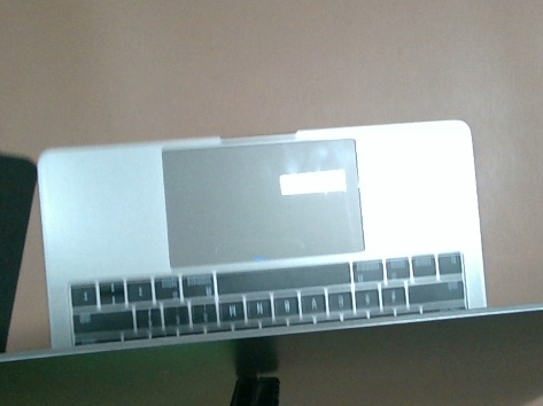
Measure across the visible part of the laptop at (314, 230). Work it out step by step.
Actual size ≈ 30.4 cm
Edges: (45, 250), (478, 219)
Size in the image = √((478 - 45)² + (250 - 219)²) = 434 px
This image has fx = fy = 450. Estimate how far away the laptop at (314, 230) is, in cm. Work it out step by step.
Depth = focal length × actual size / size in the image = 450 × 30.4 / 434 = 31.5 cm
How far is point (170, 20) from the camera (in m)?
0.32
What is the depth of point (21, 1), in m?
0.31
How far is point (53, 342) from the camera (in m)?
0.30
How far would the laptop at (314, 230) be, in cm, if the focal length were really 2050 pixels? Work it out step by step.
Depth = focal length × actual size / size in the image = 2050 × 30.4 / 434 = 143.6 cm
